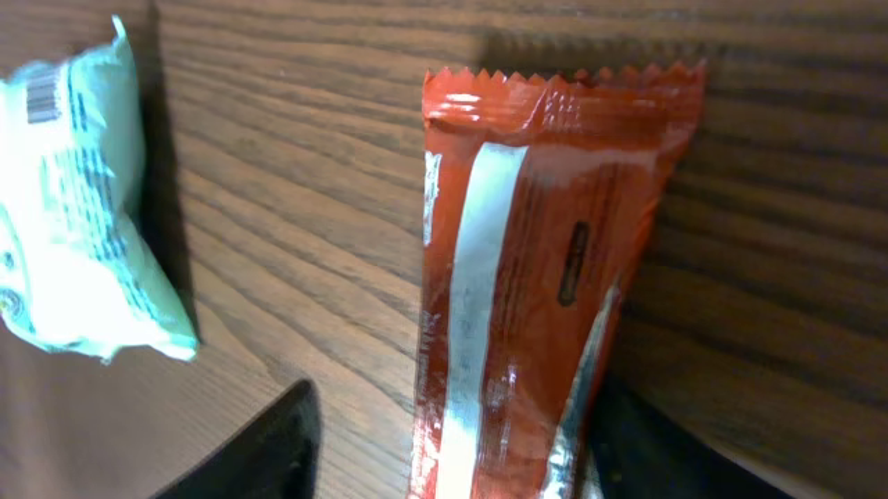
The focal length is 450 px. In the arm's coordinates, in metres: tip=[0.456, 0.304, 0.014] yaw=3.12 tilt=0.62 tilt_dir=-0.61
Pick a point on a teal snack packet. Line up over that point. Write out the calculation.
Teal snack packet: at (90, 304)
Spot straight below the gripper: (439, 412)
Error right in the picture ≈ -0.138 m
Error up in the picture ≈ 0.008 m
Picture right, in the arm's axes = (cos(yaw), sin(yaw)) = (cos(3.12), sin(3.12)) = (-1.000, 0.022)
Picture up, in the arm's axes = (-sin(yaw), cos(yaw)) = (-0.022, -1.000)
Move = error right × picture right + error up × picture up = -0.138 × (-1.000, 0.022) + 0.008 × (-0.022, -1.000) = (0.138, -0.011) m
Target = tip + move = (0.456, 0.304) + (0.138, -0.011) = (0.594, 0.293) m
Length of the move = √(0.138² + (-0.011)²) = 0.138 m
Already lined up (within 0.02 m)? 0.138 ≥ 0.02, so no
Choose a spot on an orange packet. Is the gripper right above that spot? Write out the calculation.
Orange packet: at (552, 151)
Spot straight below the gripper: (439, 412)
Error right in the picture ≈ 0.024 m
Error up in the picture ≈ 0.053 m
Picture right, in the arm's axes = (cos(yaw), sin(yaw)) = (cos(3.12), sin(3.12)) = (-1.000, 0.022)
Picture up, in the arm's axes = (-sin(yaw), cos(yaw)) = (-0.022, -1.000)
Move = error right × picture right + error up × picture up = 0.024 × (-1.000, 0.022) + 0.053 × (-0.022, -1.000) = (-0.025, -0.052) m
Target = tip + move = (0.456, 0.304) + (-0.025, -0.052) = (0.431, 0.252) m
Length of the move = √((-0.025)² + (-0.052)²) = 0.058 m
Lined up (within 0.02 m)? 0.058 ≥ 0.02, so no
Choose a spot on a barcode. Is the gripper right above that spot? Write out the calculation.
Barcode: at (42, 97)
Spot straight below the gripper: (439, 412)
Error right in the picture ≈ -0.139 m
Error up in the picture ≈ 0.077 m
Picture right, in the arm's axes = (cos(yaw), sin(yaw)) = (cos(3.12), sin(3.12)) = (-1.000, 0.022)
Picture up, in the arm's axes = (-sin(yaw), cos(yaw)) = (-0.022, -1.000)
Move = error right × picture right + error up × picture up = -0.139 × (-1.000, 0.022) + 0.077 × (-0.022, -1.000) = (0.137, -0.080) m
Target = tip + move = (0.456, 0.304) + (0.137, -0.080) = (0.593, 0.224) m
Length of the move = √(0.137² + (-0.080)²) = 0.159 m
Lined up (within 0.02 m)? 0.159 ≥ 0.02, so no
